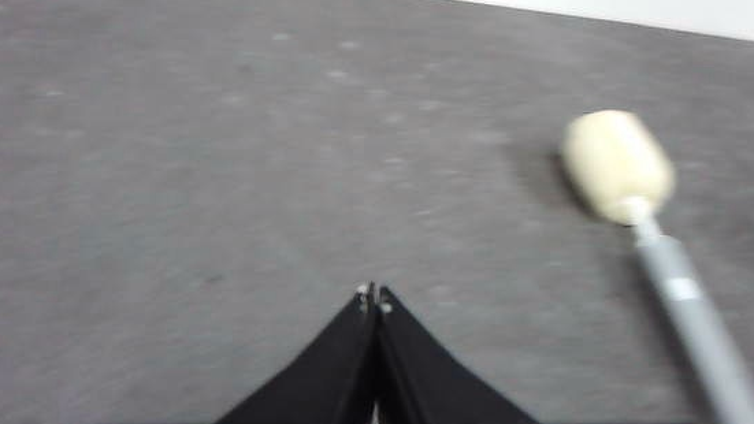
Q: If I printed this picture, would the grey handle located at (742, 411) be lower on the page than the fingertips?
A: yes
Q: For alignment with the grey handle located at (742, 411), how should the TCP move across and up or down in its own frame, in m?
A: right: 0.17m, then down: 0.13m
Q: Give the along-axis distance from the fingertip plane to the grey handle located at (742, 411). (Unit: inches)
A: around 5in
